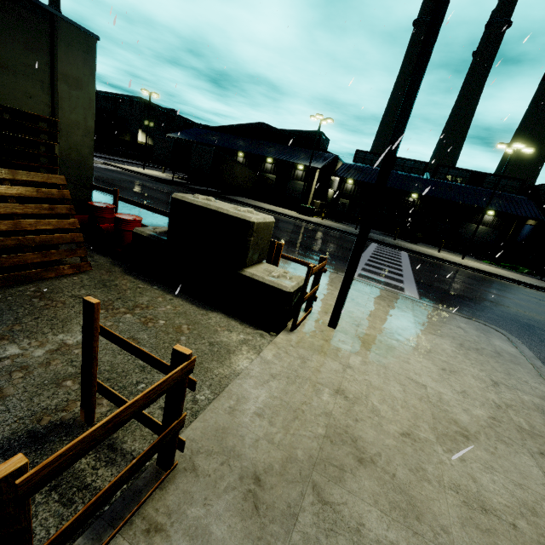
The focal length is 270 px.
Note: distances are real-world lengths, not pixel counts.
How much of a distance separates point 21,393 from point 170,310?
7.91ft

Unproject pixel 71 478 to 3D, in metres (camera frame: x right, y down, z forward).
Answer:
(-1.65, 1.69, 2.24)

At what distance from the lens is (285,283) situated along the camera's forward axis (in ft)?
16.4

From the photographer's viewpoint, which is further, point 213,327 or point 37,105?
point 37,105

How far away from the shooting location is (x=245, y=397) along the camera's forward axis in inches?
130

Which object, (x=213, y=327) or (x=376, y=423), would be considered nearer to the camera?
(x=376, y=423)

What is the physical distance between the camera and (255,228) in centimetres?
496

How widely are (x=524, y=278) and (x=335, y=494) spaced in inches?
1129

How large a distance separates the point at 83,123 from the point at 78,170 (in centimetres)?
124

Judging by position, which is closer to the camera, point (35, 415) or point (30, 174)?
point (35, 415)

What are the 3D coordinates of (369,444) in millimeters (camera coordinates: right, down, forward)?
(1091, 1937, 3076)

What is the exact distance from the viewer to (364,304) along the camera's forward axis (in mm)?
7422

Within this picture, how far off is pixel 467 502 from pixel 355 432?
1144 millimetres

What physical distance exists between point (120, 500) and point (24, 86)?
860 cm

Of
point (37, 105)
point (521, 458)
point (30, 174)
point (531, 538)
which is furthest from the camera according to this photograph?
point (37, 105)

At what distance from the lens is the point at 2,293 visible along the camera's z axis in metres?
4.36

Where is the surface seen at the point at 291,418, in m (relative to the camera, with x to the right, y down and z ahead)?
(0.22, 1.69, 3.16)

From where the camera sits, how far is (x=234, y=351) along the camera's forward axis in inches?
171

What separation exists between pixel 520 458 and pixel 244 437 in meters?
3.50

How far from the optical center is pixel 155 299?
5.32 meters

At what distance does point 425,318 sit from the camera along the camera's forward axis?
7.53m

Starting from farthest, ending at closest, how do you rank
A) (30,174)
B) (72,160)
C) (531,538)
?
(72,160), (30,174), (531,538)

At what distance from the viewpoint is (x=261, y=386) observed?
3545 mm
